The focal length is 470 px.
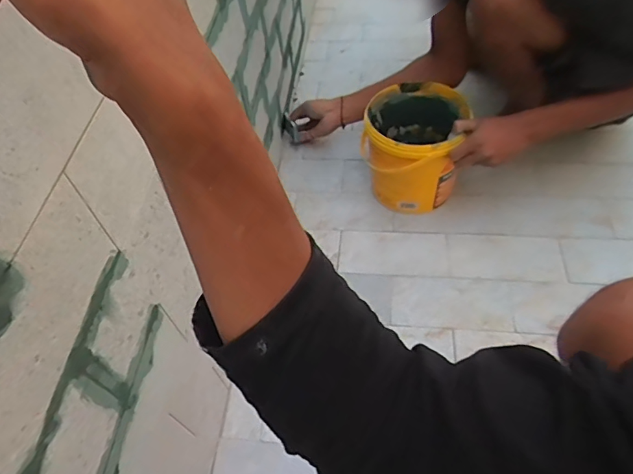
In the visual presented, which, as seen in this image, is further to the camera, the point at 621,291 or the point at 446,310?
the point at 446,310

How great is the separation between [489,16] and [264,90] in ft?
1.359

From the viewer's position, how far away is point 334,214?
970 mm

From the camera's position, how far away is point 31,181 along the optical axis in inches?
11.63

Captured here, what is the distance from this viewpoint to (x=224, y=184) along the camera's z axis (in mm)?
188

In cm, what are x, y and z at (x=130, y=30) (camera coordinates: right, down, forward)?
(-5.9, -6.6, 14.9)

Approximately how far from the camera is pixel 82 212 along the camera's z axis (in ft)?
1.143

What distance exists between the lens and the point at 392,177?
2.841 feet

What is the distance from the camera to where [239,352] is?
0.238 meters

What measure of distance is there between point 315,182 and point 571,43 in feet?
1.730

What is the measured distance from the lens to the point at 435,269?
0.864 m

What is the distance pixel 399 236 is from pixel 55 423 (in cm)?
69.1

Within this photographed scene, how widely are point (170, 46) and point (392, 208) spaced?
81.2 centimetres

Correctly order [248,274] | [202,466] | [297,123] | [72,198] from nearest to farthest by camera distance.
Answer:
[248,274], [72,198], [202,466], [297,123]

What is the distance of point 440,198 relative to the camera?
2.954 ft

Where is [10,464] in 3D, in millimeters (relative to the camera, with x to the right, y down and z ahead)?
(-188, 140, 288)

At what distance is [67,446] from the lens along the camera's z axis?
34.5cm

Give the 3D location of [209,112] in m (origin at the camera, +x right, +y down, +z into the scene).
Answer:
(-0.039, -0.045, 0.170)

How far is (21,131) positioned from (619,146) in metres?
1.112

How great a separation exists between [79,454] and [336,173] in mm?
762

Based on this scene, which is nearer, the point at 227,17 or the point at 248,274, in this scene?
the point at 248,274

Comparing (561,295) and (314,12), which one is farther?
(314,12)

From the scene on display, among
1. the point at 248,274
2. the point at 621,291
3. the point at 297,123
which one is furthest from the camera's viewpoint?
the point at 297,123
